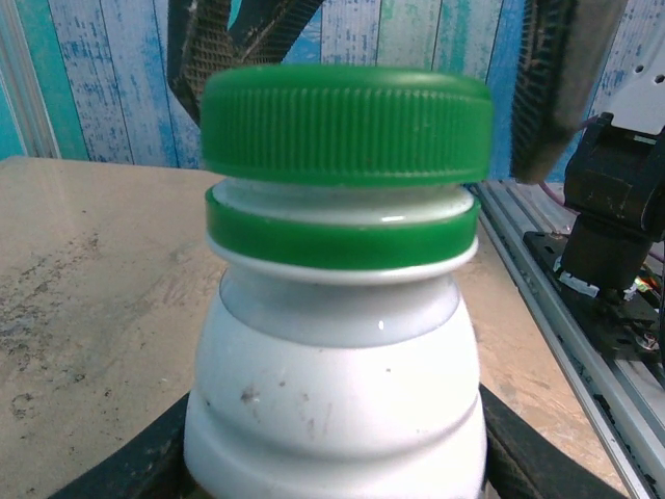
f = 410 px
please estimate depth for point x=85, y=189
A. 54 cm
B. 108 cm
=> A
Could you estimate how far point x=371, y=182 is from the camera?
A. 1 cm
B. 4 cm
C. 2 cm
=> B
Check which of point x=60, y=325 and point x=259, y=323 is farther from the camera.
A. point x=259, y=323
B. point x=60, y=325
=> B
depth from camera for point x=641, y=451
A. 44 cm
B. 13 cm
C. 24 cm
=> C
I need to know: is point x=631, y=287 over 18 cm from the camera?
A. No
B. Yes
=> B
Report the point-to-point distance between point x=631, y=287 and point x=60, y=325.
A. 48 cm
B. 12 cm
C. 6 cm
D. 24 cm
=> A
